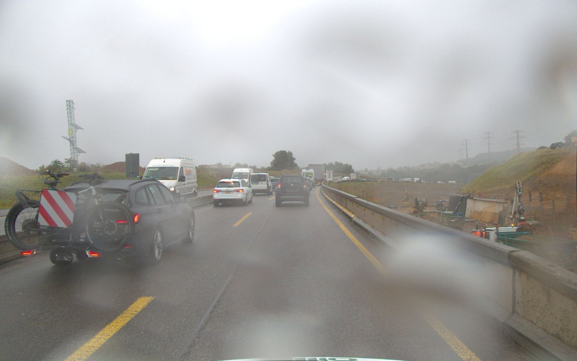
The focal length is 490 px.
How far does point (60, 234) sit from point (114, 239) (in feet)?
2.31

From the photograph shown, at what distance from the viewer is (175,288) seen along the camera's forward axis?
6922mm

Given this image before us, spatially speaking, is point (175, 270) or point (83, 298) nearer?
point (83, 298)

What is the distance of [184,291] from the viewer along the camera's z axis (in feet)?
23.1

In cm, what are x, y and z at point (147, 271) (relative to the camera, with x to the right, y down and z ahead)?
(-223, 136, 740)

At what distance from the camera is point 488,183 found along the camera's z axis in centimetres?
559

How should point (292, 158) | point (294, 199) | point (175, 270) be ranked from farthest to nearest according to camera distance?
point (292, 158)
point (294, 199)
point (175, 270)

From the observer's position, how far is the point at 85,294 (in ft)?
22.0

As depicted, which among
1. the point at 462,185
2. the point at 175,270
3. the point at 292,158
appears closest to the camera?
the point at 462,185

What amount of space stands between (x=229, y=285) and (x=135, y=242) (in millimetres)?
1546

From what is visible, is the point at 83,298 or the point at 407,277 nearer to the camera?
the point at 83,298

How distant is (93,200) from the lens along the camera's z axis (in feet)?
22.4

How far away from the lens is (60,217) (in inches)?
259

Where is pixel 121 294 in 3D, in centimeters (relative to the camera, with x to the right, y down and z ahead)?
(-239, 155, 675)

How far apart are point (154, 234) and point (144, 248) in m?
0.38

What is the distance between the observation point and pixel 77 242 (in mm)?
6669

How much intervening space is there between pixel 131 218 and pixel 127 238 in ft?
0.99

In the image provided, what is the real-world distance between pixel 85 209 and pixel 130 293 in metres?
1.30

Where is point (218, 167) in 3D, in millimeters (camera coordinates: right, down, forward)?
(-3843, -499, 25118)

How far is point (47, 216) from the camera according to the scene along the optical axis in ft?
21.5

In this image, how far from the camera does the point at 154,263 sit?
8.09m

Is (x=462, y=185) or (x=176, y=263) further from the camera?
(x=176, y=263)

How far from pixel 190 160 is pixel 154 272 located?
20.9 metres
